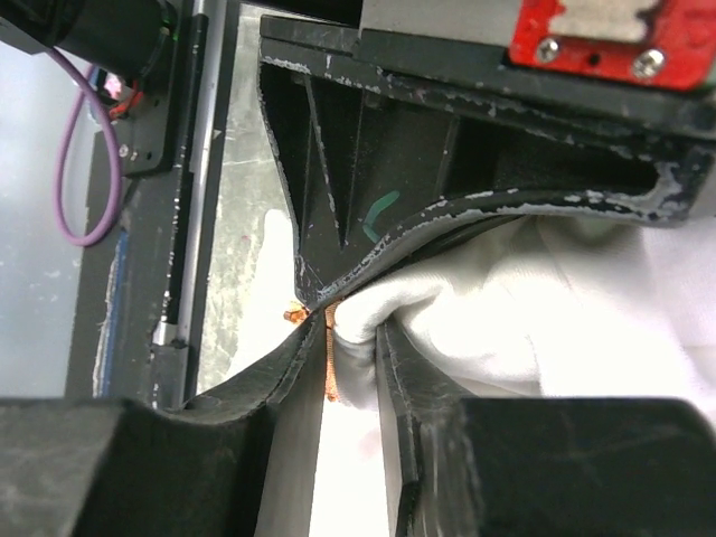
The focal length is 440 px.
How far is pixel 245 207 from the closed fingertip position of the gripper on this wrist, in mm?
145

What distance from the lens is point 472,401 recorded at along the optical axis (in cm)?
3.5

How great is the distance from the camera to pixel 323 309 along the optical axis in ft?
0.459

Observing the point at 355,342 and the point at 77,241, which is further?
the point at 77,241

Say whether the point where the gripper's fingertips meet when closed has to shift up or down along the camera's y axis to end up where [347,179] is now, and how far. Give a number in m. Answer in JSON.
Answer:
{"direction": "up", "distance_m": 0.041}

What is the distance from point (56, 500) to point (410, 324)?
0.103 metres

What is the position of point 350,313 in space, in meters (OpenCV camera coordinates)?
(-0.005, 0.014, 0.129)

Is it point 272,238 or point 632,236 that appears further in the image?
point 272,238

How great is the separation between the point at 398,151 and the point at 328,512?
0.540 feet

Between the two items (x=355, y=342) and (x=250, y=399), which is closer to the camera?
(x=250, y=399)

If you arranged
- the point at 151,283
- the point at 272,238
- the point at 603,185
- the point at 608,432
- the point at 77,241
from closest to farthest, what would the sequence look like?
the point at 608,432 → the point at 603,185 → the point at 272,238 → the point at 151,283 → the point at 77,241

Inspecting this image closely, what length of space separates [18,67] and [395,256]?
62.1 centimetres

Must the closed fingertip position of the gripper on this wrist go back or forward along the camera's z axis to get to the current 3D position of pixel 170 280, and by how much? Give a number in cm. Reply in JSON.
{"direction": "forward", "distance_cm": 14.6}

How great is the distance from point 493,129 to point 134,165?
1.046 feet

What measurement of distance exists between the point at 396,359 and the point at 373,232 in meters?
0.033

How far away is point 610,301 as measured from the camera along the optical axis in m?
0.086

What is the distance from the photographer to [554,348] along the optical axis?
91mm

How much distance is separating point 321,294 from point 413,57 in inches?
3.48

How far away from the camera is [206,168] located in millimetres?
297

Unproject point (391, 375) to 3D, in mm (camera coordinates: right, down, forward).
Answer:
(5, 23, 92)

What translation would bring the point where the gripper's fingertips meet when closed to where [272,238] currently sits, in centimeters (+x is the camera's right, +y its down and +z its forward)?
(-4.7, -3.3, 9.5)

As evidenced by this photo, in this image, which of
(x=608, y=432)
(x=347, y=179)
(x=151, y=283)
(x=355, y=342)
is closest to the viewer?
(x=608, y=432)

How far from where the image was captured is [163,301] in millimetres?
295

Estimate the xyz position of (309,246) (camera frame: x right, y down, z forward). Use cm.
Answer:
(-1.8, -0.6, 13.9)

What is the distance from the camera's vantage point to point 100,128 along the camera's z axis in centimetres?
37.4

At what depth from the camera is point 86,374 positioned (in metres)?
0.329

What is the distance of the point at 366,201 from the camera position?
0.370 ft
